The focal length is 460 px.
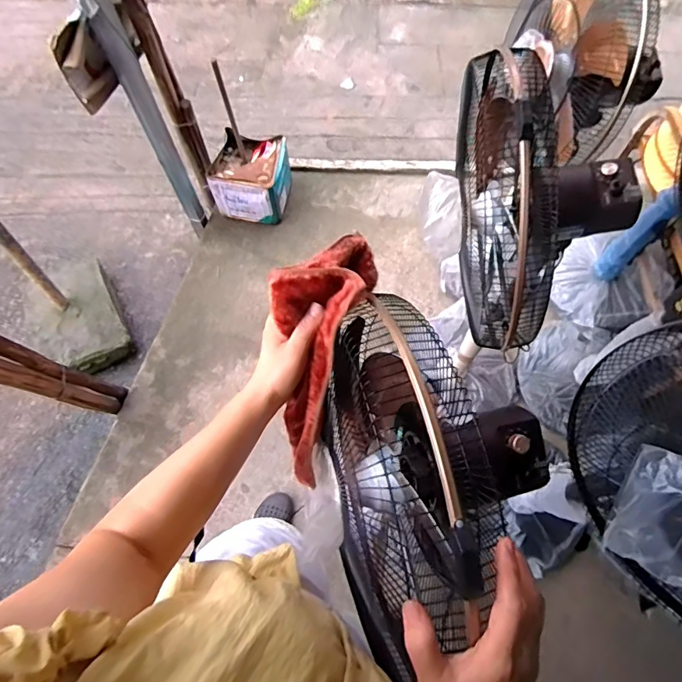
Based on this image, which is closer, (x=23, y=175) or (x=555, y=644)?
(x=555, y=644)

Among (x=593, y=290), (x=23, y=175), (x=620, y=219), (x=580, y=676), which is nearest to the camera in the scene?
(x=620, y=219)

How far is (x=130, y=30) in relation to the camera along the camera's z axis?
3.647 ft

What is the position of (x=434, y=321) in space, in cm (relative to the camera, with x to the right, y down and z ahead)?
(32.1, -6.8, 156.7)

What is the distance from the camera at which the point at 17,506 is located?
1.489 meters

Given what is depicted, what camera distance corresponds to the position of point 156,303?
1.939 meters

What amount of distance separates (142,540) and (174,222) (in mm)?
1970

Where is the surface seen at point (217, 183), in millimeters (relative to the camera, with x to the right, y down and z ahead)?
(-417, -530, 1537)

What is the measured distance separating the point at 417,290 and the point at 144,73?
1044mm

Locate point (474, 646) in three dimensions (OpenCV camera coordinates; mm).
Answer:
(93, 213, 318)

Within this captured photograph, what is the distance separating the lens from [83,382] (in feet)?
3.907

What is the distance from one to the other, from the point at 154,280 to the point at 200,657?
189.3 cm

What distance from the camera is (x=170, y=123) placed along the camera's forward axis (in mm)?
1352

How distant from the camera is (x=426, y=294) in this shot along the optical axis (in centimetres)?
162.2

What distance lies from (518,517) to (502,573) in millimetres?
1095

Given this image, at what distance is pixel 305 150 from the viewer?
2.540 metres

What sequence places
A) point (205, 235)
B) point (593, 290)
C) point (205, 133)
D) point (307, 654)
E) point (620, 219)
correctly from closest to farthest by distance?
point (307, 654)
point (620, 219)
point (593, 290)
point (205, 235)
point (205, 133)

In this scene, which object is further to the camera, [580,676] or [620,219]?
[580,676]

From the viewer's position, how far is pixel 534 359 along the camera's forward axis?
1478mm

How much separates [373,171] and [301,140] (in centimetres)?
94.2

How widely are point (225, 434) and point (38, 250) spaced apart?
2039 millimetres

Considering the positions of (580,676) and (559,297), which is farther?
(559,297)

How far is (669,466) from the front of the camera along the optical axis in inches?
18.02
